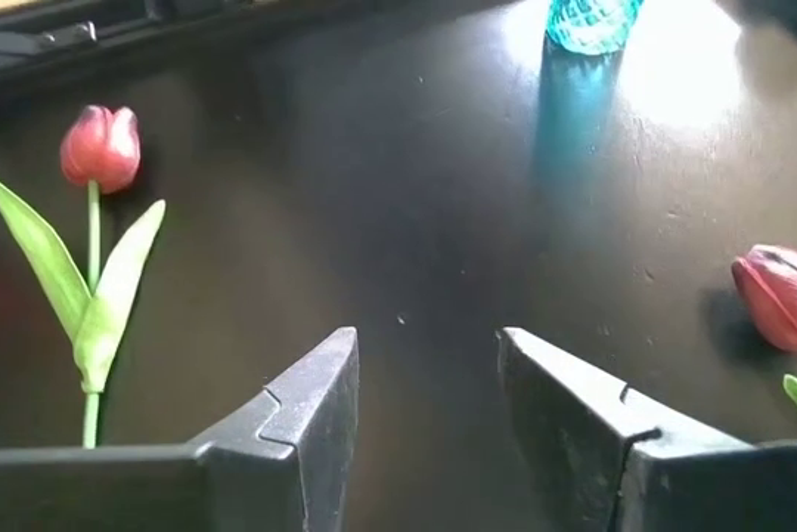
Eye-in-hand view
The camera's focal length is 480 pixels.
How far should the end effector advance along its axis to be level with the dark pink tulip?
7.6 cm.
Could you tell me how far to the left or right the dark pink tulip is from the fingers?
Right 14.7 cm.
